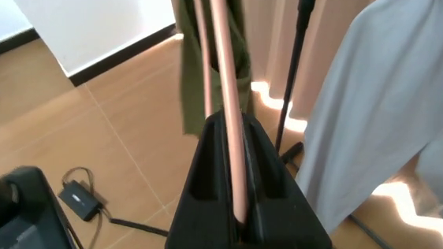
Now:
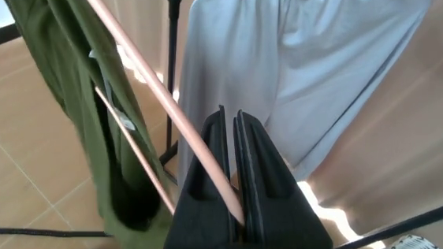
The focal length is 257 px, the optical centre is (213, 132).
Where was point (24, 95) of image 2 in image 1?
[144, 104]
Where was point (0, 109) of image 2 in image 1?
[126, 116]
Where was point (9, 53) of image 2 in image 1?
[133, 67]
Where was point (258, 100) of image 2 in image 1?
[419, 126]
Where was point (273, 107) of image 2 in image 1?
[438, 134]
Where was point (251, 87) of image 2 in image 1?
[415, 110]
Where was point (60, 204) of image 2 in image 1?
[170, 206]
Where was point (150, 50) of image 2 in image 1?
[259, 57]
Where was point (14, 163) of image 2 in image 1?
[135, 164]
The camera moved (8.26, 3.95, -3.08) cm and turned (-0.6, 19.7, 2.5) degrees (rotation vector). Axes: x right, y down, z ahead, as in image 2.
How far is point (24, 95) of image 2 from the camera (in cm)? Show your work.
Match in image 1: (144, 104)
Lens distortion: small
Corrected for the turn = (144, 104) rotated by (0.6, -19.7, -2.5) degrees = (33, 102)
Parallax in x = 33 − 24 = 9 px, too small to triangulate
Depth by eye ≈ 132.8 cm
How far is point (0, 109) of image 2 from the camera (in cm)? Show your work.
Match in image 1: (126, 116)
Lens distortion: small
Corrected for the turn = (126, 116) rotated by (0.6, -19.7, -2.5) degrees = (8, 116)
Parallax in x = 8 − 0 = 8 px, too small to triangulate
Depth by eye ≈ 127.4 cm
